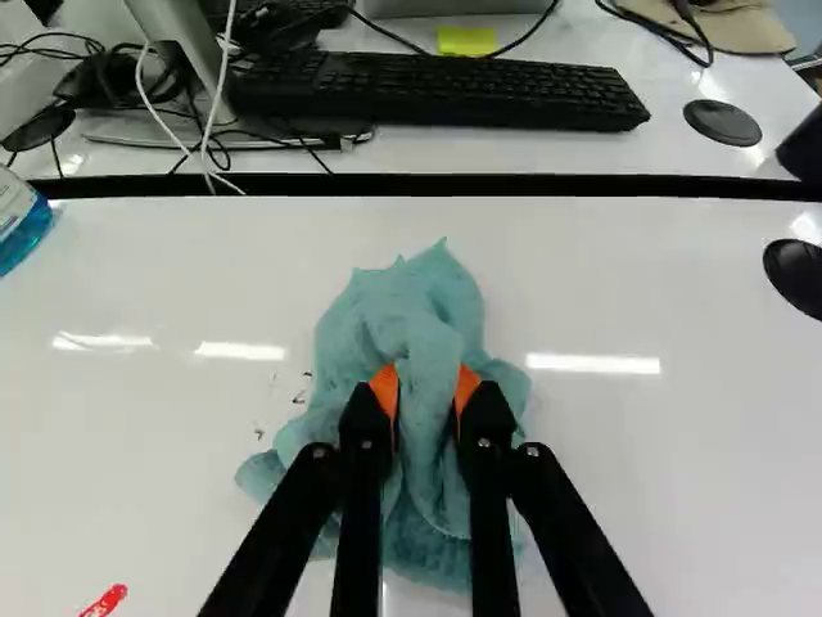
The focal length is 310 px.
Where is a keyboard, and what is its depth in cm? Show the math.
Location: (401, 89)
Edges: (237, 81), (639, 100)
Size in pixels = √((639 - 237)² + (100 - 81)²) = 402 px
Real size ≈ 42.7 cm
Depth = focal length · real size / size in pixels = 310 · 42.7 / 402 = 32.9 cm
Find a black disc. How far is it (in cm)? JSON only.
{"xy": [723, 122], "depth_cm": 33.9}
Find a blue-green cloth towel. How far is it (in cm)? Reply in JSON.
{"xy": [412, 314], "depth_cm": 17.3}
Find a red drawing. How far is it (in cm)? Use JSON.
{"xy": [118, 591], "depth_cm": 15.6}
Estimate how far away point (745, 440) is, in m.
0.19
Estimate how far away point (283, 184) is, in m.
0.30
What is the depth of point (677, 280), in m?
0.25
